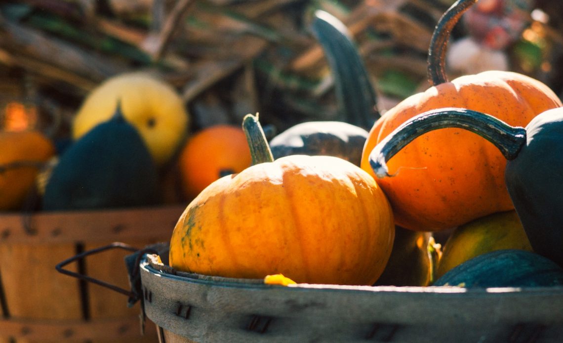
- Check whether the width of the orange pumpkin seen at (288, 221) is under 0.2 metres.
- Yes
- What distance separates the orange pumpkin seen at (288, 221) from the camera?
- The estimated depth of the orange pumpkin seen at (288, 221) from the camera is 0.505 metres.
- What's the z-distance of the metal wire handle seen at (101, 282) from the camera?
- The distance between the lens and the metal wire handle seen at (101, 282) is 0.570 metres.
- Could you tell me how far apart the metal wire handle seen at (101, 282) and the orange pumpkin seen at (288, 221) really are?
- The vector from the metal wire handle seen at (101, 282) to the orange pumpkin seen at (288, 221) has a length of 0.153 metres.
